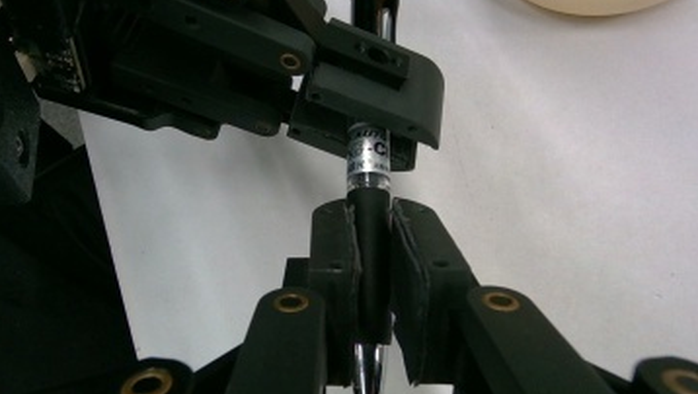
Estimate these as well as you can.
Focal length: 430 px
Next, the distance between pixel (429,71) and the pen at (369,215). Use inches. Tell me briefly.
That's roughly 1.4 inches.

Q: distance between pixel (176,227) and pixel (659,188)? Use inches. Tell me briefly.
roughly 7.9 inches

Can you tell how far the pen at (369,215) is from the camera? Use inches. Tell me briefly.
Its depth is about 3.7 inches.

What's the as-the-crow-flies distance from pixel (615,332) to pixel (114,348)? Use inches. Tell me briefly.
About 9.7 inches, straight-line.

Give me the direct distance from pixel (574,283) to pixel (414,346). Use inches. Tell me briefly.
4.4 inches

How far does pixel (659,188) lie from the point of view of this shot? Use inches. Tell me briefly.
It's roughly 6.5 inches from the lens.

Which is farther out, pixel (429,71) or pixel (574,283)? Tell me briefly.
That's pixel (574,283).

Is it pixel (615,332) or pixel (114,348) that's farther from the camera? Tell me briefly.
Pixel (114,348), it's more distant.

